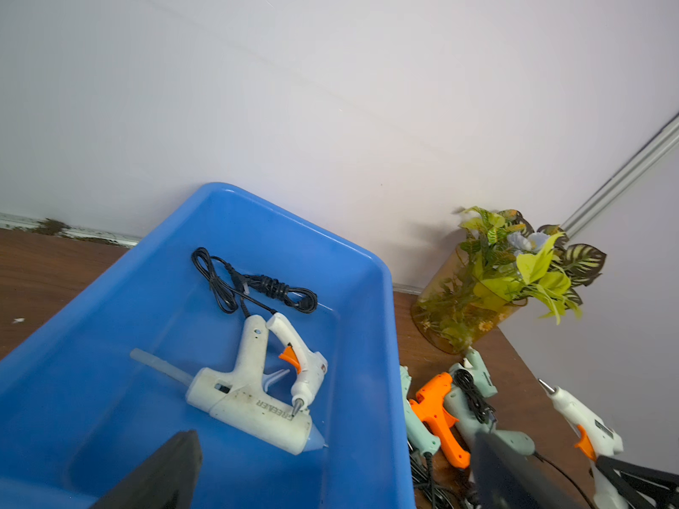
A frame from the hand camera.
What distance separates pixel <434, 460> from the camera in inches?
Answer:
Around 15.7 in.
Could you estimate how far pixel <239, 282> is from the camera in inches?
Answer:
Around 17.5 in.
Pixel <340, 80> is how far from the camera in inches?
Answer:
Around 15.7 in.
